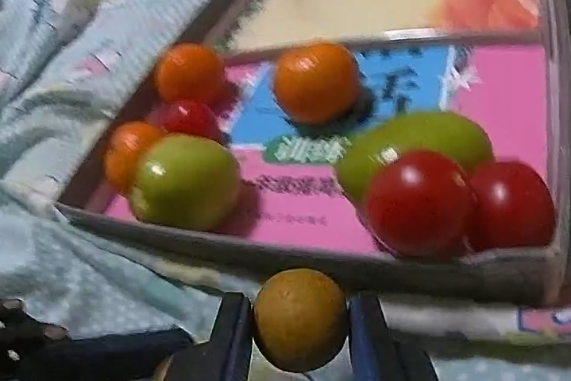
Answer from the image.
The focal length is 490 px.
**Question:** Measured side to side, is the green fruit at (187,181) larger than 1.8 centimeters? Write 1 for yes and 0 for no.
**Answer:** 1

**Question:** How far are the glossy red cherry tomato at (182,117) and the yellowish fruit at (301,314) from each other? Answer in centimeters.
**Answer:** They're about 15.5 centimeters apart.

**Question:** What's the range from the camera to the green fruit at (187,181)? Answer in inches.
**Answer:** I'd estimate 7.4 inches.

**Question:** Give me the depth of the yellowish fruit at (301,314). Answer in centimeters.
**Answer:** Depth: 11.0 centimeters.

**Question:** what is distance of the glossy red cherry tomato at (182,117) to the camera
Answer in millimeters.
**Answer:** 238 millimeters from the camera.

